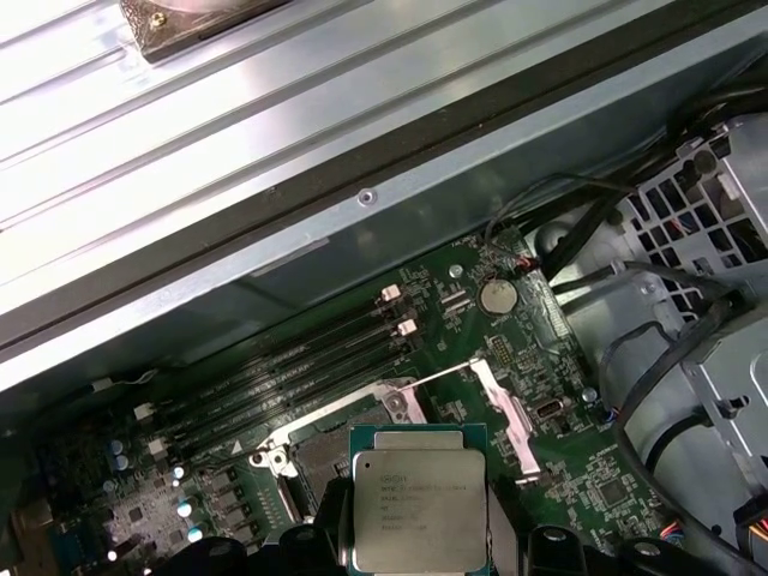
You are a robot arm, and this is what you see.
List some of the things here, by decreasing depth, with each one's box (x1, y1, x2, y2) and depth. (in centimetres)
black cable: [516, 187, 605, 236]; 29.0 cm
black cable: [541, 188, 635, 280]; 28.2 cm
black cable: [598, 320, 674, 412]; 27.6 cm
black cable: [646, 409, 712, 474]; 26.6 cm
green motherboard: [37, 235, 659, 575]; 26.4 cm
black cable: [484, 173, 635, 259]; 25.4 cm
black cable: [622, 138, 682, 185]; 24.1 cm
black cable: [734, 524, 754, 559]; 23.6 cm
black cable: [552, 260, 731, 300]; 23.3 cm
black cable: [667, 83, 768, 139]; 21.3 cm
black cable: [685, 90, 768, 139]; 20.9 cm
black cable: [613, 299, 768, 575]; 19.7 cm

